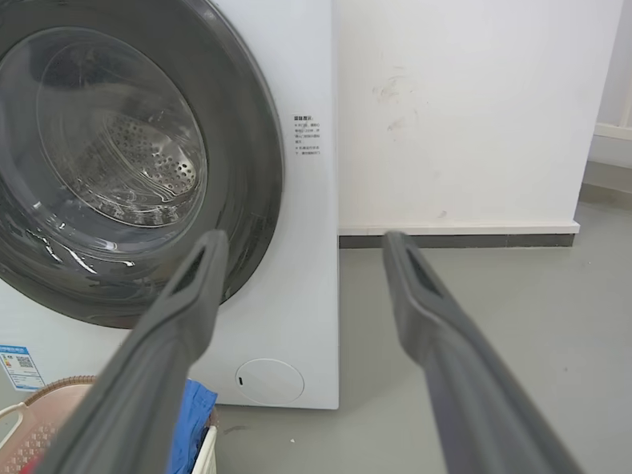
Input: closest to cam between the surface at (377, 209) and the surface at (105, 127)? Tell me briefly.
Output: The nearer one is the surface at (105, 127).
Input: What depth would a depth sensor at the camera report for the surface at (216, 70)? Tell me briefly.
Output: About 39.5 centimeters.
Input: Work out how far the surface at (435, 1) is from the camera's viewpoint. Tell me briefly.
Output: The camera is 89.9 centimeters from the surface at (435, 1).
